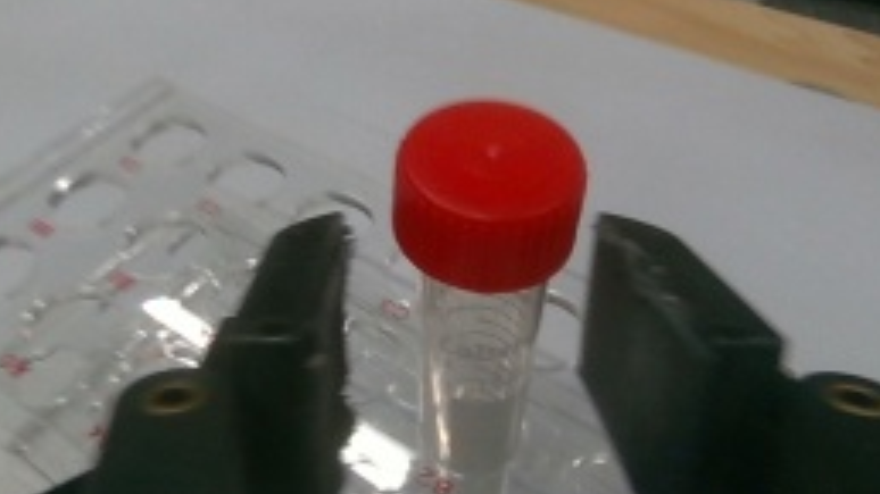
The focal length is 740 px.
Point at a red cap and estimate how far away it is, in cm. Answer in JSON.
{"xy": [489, 161], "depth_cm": 7.8}
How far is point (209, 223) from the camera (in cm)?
15.4
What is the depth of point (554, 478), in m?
0.114
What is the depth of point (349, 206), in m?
0.157
